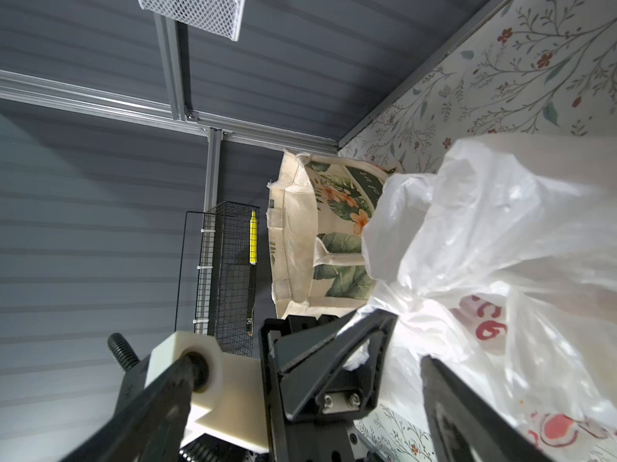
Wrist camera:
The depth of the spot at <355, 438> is 176 millimetres.
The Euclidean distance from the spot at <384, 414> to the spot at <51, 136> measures 943 millimetres.
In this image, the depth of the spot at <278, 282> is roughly 475 millimetres.
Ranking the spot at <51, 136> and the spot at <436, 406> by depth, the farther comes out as the spot at <51, 136>.
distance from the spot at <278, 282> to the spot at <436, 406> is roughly 401 millimetres
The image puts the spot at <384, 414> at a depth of 553 millimetres.
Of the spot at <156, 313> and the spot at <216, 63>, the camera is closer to the spot at <216, 63>.
